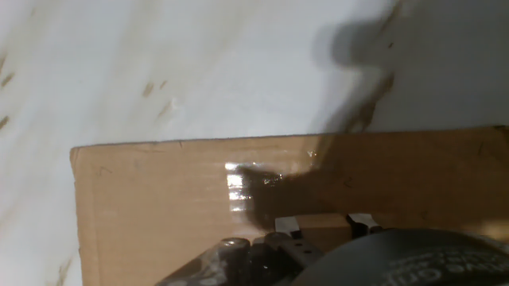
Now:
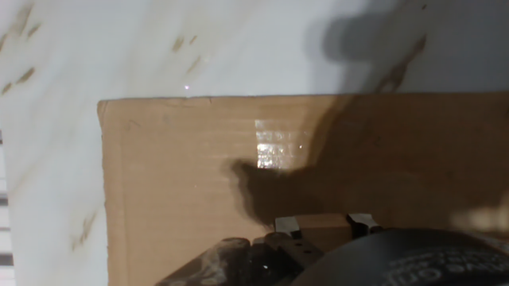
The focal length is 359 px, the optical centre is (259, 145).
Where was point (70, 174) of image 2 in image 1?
[44, 221]
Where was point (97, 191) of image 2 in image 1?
[71, 238]
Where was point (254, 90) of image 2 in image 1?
[224, 133]
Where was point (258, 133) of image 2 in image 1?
[228, 176]
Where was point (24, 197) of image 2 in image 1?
[1, 244]
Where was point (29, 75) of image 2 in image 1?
[4, 123]
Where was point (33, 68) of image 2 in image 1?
[7, 117]
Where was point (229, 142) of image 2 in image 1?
[201, 186]
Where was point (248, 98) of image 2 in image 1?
[218, 142]
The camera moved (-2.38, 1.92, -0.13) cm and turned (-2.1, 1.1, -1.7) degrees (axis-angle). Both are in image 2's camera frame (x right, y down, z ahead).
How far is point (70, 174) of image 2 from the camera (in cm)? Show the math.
Match in image 1: (44, 221)
Lens distortion: small
Corrected for the turn = (44, 221) rotated by (2.1, -1.1, 1.7) degrees = (34, 202)
Disparity in x = 34 − 70 = -36 px
Pixels from centre = 34 − 259 = -225 px
Depth = (focal length × move right − pixels from centre × move ahead) ÷ disparity = (359 × (-2.38) − (-225) × (-0.13)) ÷ (-36) = (-854.42 − 29.25) ÷ (-36) = -883.67 ÷ (-36) = 24.5 cm
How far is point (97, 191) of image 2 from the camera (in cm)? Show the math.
Match in image 1: (71, 238)
Lens distortion: small
Corrected for the turn = (71, 238) rotated by (2.1, -1.1, 1.7) degrees = (61, 219)
Disparity in x = 61 − 97 = -36 px
Pixels from centre = 61 − 259 = -198 px
Depth = (focal length × move right − pixels from centre × move ahead) ÷ disparity = (359 × (-2.38) − (-198) × (-0.13)) ÷ (-36) = (-854.42 − 25.74) ÷ (-36) = -880.16 ÷ (-36) = 24.4 cm
